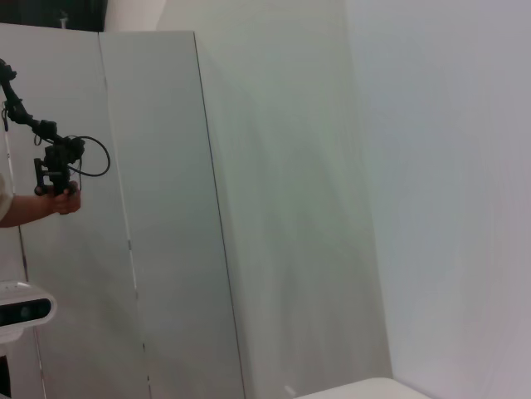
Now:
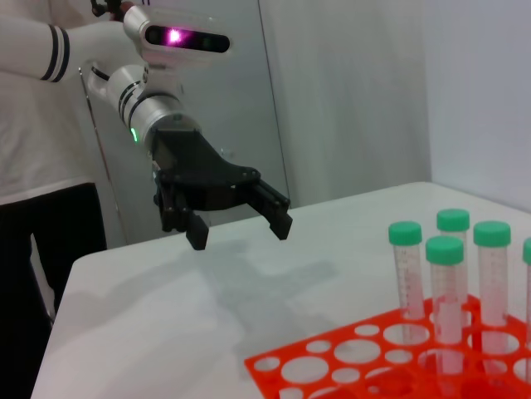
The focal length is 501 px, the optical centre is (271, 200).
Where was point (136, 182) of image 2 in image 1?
[67, 356]
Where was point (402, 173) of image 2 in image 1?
[363, 360]
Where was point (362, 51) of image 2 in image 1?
[313, 225]
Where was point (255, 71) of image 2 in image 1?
[208, 236]
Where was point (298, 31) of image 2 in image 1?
[250, 200]
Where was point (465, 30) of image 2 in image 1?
[418, 221]
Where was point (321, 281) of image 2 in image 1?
out of view
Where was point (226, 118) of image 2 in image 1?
[175, 283]
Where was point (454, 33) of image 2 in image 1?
[407, 223]
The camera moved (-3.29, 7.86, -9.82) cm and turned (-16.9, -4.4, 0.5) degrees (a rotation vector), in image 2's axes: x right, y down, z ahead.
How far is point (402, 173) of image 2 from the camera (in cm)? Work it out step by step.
Same point in image 1: (363, 360)
Lens distortion: small
With the camera's turn undone = (363, 360) rotated by (16.9, 4.4, -0.5) degrees = (399, 207)
Shift in y = 207 − 173 = 34 px
Pixels from centre = 207 − 200 = 7 px
Depth = (focal length × move down − pixels from centre × move ahead) / shift = (501 × 7.86 − 7 × (-9.82)) / 34 = (3937.86 − (-68.74)) / 34 = 4006.6 / 34 = 117.8 cm
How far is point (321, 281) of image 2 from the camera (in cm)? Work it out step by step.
Same point in image 1: out of view, so can't triangulate
Depth by eye ≈ 57.9 cm
